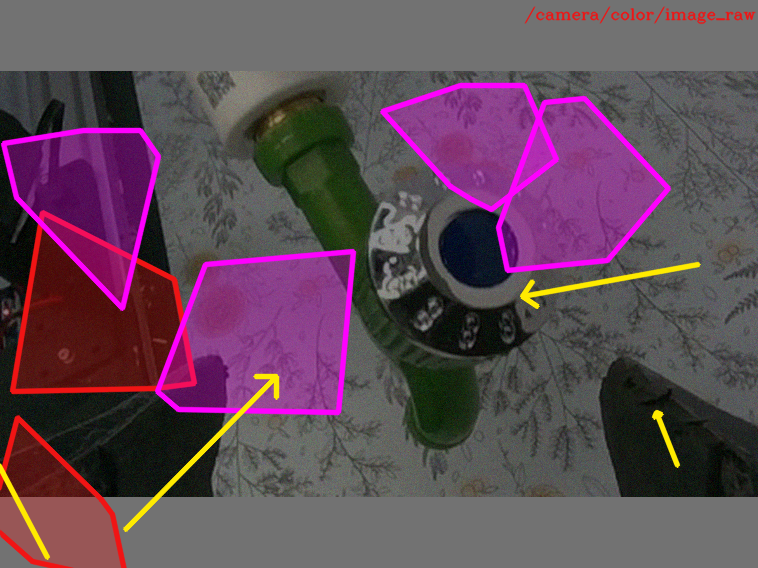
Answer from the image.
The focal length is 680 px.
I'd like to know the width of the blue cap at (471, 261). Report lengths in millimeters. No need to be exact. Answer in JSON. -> {"value_mm": 17}
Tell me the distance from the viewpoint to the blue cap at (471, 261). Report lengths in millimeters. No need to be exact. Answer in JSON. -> {"value_mm": 147}
